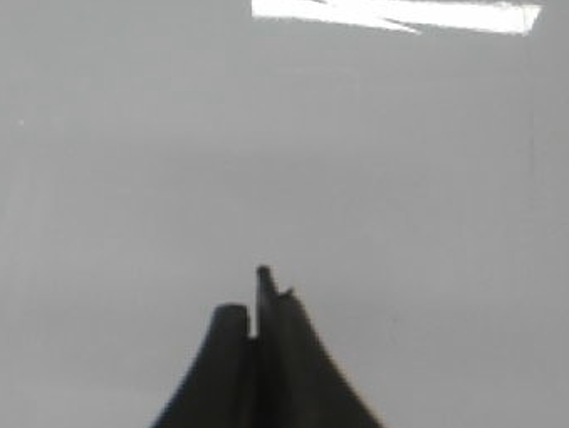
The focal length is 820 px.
Query: Camera distance of the point at (x=62, y=373), in inches? A rough figure will do. Number only.
Result: 14
Query: Say the depth of the point at (x=264, y=165). Report lengths in inches. A rough figure will do. Number only.
Result: 14
Query: In this picture, how far from the camera is the point at (x=104, y=331), in inches? A rough figure will do. Number only.
Result: 14
